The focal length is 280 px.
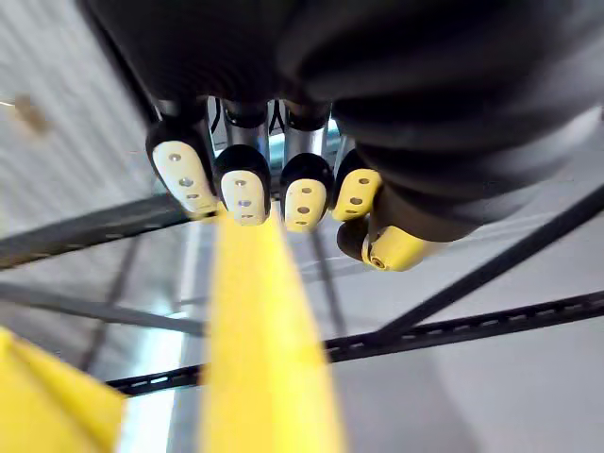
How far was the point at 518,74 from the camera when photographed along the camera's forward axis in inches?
1.73

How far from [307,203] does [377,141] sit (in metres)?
0.047

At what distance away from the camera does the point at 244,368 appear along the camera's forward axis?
0.243 metres

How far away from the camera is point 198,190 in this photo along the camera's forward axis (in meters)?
0.109

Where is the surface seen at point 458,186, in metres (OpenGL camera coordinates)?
(0.033, 0.011, -0.064)

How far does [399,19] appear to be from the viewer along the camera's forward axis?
0.147 ft

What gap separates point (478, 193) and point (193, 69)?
6.9 cm

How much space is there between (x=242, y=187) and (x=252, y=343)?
7.53 inches

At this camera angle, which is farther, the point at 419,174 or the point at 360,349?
the point at 360,349

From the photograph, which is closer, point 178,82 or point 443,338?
point 178,82

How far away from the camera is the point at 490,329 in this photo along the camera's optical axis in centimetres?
75.0

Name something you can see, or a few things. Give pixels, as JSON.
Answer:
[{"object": "grey wall", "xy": [491, 395]}, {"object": "bright yellow shelf board", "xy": [260, 350]}]

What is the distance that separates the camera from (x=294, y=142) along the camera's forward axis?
0.113 meters

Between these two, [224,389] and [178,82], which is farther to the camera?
[224,389]

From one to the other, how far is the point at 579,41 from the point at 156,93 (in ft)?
0.267

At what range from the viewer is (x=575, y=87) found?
0.045 meters

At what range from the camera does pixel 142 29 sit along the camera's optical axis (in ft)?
0.185

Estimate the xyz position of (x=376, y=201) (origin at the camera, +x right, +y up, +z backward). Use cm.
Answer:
(2.4, 1.2, -10.1)
